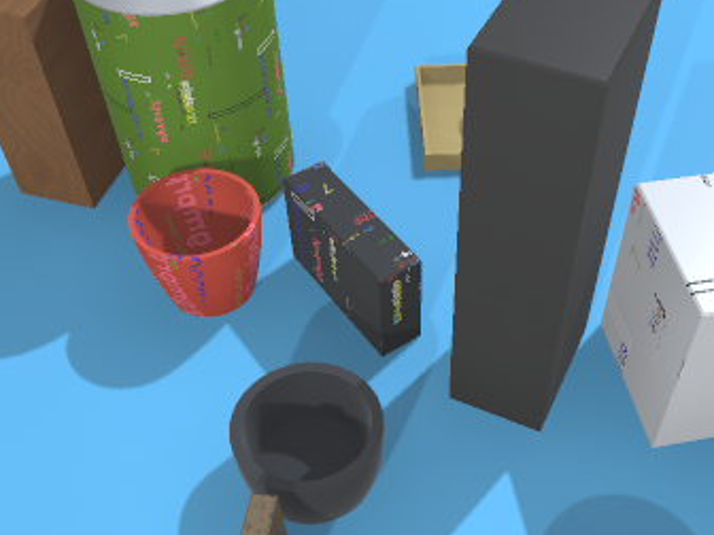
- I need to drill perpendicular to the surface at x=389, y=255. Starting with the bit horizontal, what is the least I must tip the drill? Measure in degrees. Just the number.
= 90
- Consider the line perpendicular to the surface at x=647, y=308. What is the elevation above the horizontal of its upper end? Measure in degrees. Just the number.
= 0
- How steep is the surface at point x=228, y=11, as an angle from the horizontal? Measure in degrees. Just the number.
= 90
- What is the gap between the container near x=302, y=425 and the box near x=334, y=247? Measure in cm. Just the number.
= 2.9
